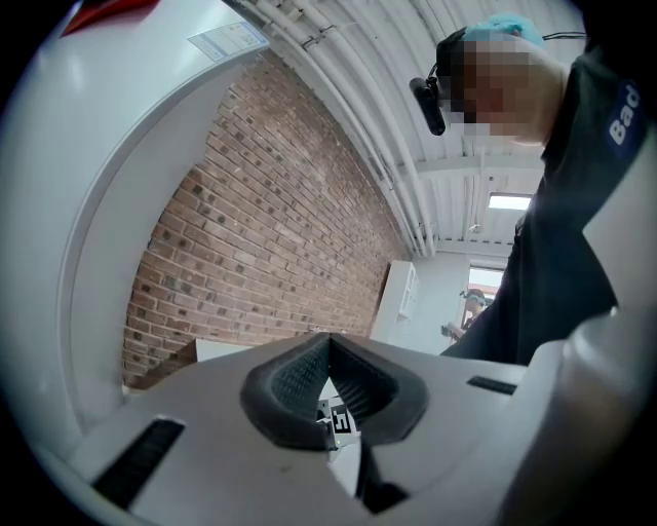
Q: Does the photo show a brick wall? Yes or no?
A: yes
